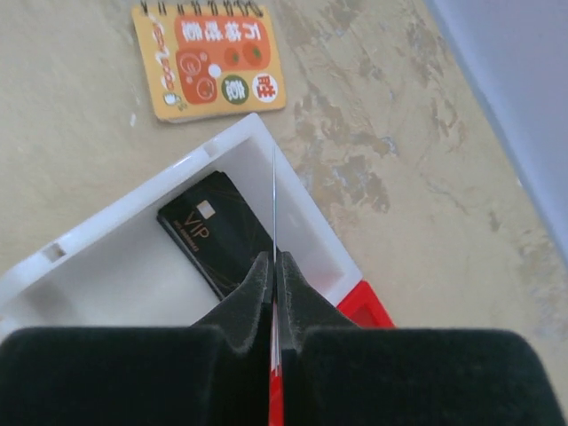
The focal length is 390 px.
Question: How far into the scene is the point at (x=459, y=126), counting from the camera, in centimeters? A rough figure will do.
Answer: 41 centimeters

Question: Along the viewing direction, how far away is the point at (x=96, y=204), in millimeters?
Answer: 247 millimeters

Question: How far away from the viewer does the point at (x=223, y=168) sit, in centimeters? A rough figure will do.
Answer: 27 centimeters

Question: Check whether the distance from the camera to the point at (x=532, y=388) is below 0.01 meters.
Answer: no

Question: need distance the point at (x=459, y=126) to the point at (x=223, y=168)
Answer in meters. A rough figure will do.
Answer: 0.27 meters

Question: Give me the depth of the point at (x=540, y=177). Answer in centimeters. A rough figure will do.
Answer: 46 centimeters

